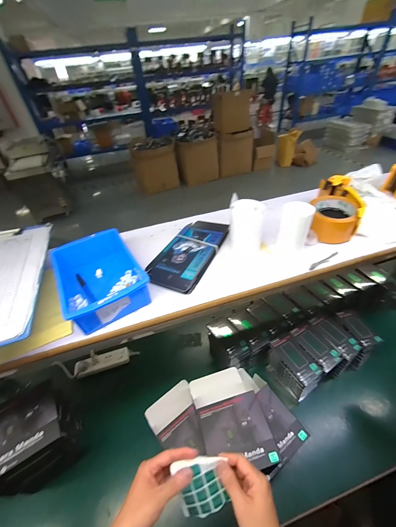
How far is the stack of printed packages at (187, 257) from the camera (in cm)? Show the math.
Opposite edges: (208, 222), (164, 287)
Physical size across the line of sight ≈ 17.6 cm
Size in the image = √((208 - 164)² + (287 - 222)²) = 78 px
Focal length ≈ 230 px
Depth = focal length · physical size / size in the image = 230 · 17.6 / 78 = 51.9 cm
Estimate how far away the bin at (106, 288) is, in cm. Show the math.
Opposite edges: (62, 315), (145, 272)
Physical size across the line of sight ≈ 18.2 cm
Size in the image = √((145 - 62)² + (315 - 272)²) = 93 px
Depth = focal length · physical size / size in the image = 230 · 18.2 / 93 = 45.0 cm
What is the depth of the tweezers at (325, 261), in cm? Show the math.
Opposite edges: (308, 269), (338, 252)
Physical size across the line of sight ≈ 7.1 cm
Size in the image = √((338 - 308)² + (269 - 252)²) = 34 px
Depth = focal length · physical size / size in the image = 230 · 7.1 / 34 = 48.0 cm
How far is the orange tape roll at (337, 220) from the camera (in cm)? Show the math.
Opposite edges: (311, 223), (358, 223)
Physical size across the line of sight ≈ 10.8 cm
Size in the image = 358 - 311 = 47 px
Depth = focal length · physical size / size in the image = 230 · 10.8 / 47 = 52.9 cm
